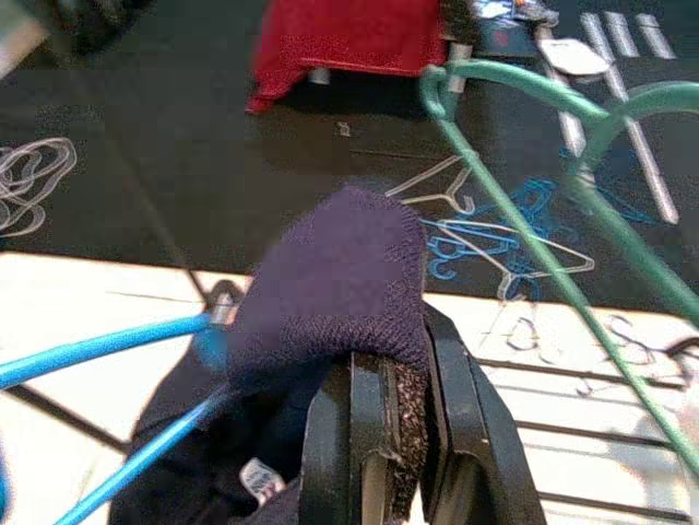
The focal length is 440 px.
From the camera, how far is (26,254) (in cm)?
106.5

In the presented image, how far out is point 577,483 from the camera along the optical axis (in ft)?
2.578

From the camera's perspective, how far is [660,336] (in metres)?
0.970

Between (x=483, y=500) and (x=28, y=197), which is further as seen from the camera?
(x=28, y=197)

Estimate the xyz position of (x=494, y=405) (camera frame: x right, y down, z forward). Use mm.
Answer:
(25, 26, 77)

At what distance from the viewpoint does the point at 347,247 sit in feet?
0.338

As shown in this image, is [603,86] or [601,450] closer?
[601,450]

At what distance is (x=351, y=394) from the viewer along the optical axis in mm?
71

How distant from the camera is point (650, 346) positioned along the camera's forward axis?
953mm

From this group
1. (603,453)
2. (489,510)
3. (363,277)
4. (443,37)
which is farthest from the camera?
(443,37)

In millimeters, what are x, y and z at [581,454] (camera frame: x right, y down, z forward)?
(429, 364, 815)

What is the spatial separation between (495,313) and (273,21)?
938 millimetres

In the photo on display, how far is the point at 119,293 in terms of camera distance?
1009 millimetres

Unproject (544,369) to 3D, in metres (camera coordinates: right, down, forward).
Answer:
(0.400, 0.229, 0.905)

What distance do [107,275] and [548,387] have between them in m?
1.004

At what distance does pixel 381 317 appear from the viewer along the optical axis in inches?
3.25

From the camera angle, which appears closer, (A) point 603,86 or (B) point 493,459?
(B) point 493,459

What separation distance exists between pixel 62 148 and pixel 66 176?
0.396 feet

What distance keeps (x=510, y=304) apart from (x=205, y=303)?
0.658m

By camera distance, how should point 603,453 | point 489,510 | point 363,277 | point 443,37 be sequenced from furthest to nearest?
point 443,37 > point 603,453 > point 363,277 > point 489,510

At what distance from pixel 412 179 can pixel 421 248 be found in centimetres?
113.1

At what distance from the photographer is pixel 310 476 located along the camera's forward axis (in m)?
0.064
